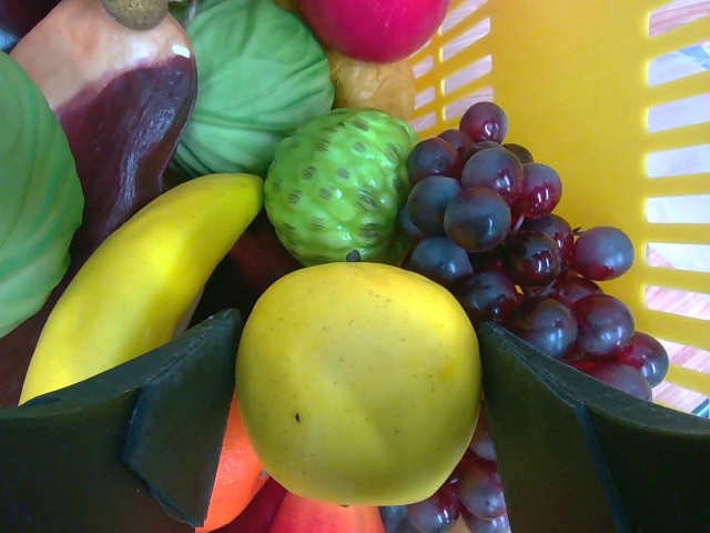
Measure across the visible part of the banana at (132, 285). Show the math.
Actual size ≈ 3.4 cm
Endpoints: (91, 256), (181, 319)
Size in pixels = √((181 - 91)² + (319 - 256)²) = 110 px
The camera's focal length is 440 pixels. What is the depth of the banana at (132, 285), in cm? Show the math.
Distance = focal length × actual size / size in pixels = 440 × 3.4 / 110 = 13.6 cm
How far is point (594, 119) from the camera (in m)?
0.166
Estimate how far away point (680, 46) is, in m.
0.137
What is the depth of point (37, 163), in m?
0.116
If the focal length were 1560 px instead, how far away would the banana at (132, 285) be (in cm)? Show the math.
Distance = focal length × actual size / size in pixels = 1560 × 3.4 / 110 = 48.2 cm
